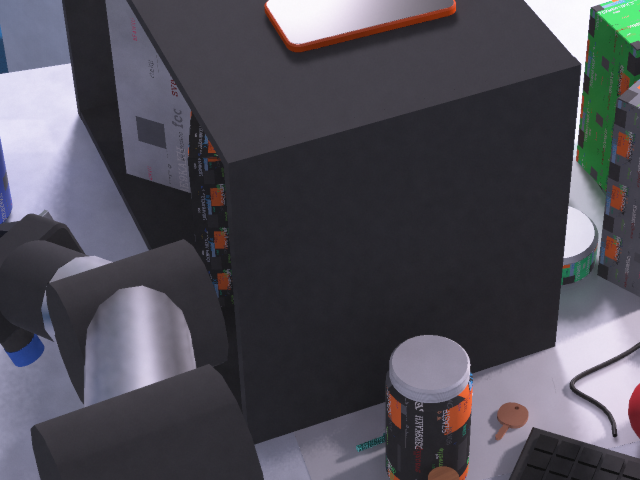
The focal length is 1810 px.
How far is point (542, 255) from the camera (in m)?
1.529
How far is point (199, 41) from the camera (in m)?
1.438
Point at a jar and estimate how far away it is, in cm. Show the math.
Position in the image: (428, 408)
Edges: (386, 407), (471, 408)
Apparent size = sqrt((471 - 386)^2 + (408 - 407)^2) = 85 px
True size: about 6.7 cm
Depth = focal length * true size / apparent size = 1810 * 6.7 / 85 = 142.7 cm
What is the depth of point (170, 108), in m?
1.699
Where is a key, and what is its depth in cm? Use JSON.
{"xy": [511, 417], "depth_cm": 154.8}
